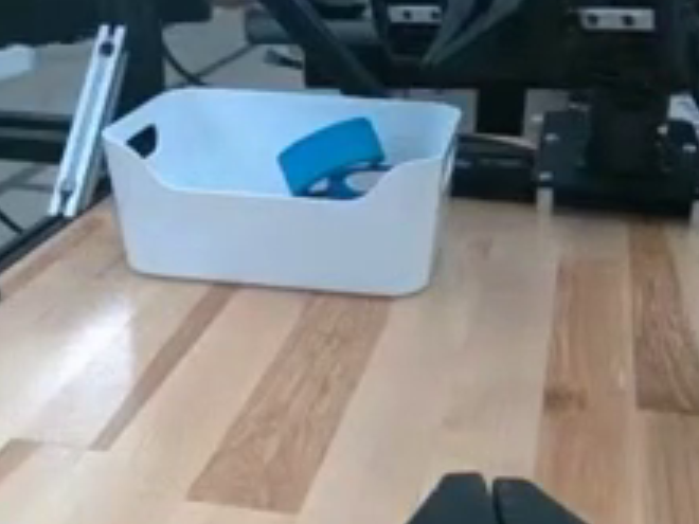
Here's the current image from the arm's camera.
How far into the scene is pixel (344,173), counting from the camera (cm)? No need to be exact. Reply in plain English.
Pixel (344,173) is at a depth of 62 cm.
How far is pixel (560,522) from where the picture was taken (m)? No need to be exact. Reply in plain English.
The estimated depth of pixel (560,522) from the camera is 0.09 m.
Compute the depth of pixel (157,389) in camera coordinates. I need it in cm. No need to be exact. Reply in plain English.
Pixel (157,389) appears at a camera distance of 49 cm.
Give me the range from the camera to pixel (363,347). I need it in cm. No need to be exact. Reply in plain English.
Along the camera's viewing axis, pixel (363,347) is 53 cm out.
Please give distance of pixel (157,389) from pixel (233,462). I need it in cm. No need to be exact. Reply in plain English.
Taking depth into account, pixel (157,389) and pixel (233,462) are 8 cm apart.
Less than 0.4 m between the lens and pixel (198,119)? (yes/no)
no
